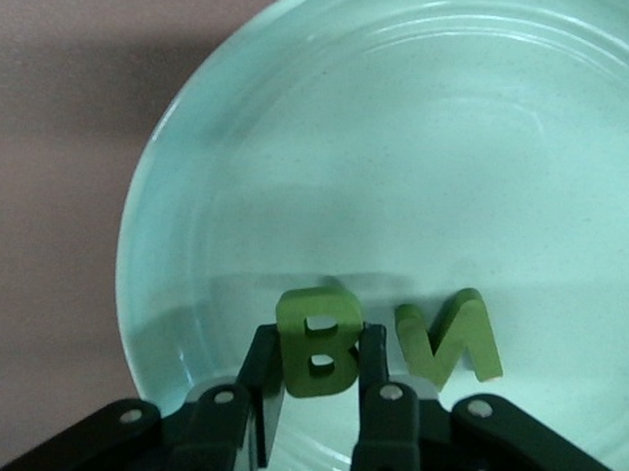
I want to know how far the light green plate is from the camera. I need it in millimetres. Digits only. 151
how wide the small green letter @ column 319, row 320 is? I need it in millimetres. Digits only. 22
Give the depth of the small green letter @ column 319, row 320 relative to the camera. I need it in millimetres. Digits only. 156
